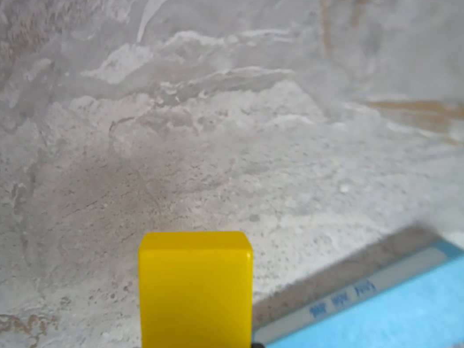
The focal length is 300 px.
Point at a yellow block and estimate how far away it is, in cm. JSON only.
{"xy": [196, 268], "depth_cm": 7.3}
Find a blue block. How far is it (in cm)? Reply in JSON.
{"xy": [423, 305], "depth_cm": 10.6}
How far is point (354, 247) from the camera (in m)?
0.121
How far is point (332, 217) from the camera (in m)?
0.121
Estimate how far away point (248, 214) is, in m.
0.127
